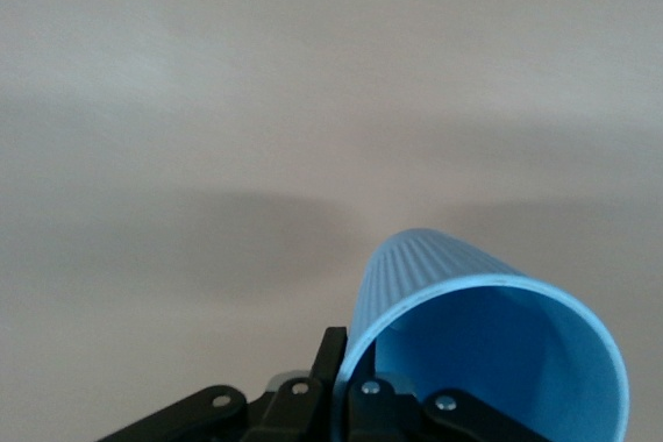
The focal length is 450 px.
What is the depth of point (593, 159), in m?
0.32
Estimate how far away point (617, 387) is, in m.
0.13
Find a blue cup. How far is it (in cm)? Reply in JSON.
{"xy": [450, 318], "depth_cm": 24.6}
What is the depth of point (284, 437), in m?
0.09
